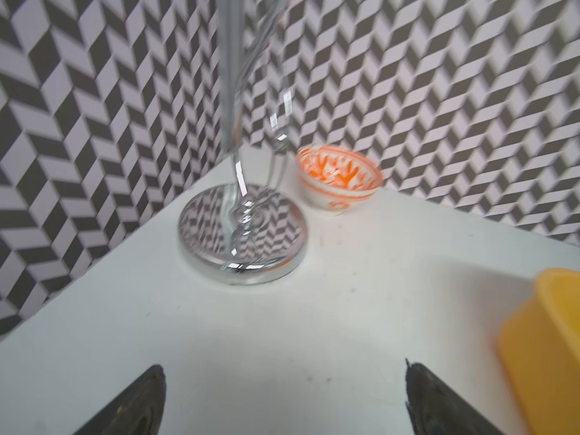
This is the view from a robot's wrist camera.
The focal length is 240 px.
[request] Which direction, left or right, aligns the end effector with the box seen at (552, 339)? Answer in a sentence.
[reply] Horizontally, the box seen at (552, 339) is offset from the gripper to the right.
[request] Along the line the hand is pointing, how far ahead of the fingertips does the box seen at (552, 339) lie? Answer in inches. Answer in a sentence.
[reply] Depth-wise, along the approach, the box seen at (552, 339) lies in front of the fingers by 2.1 in.
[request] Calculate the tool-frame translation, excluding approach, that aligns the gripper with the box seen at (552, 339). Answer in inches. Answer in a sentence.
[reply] To line the gripper up with the box seen at (552, 339) in its own frame, it should move 7.7 in right and 2.0 in down.
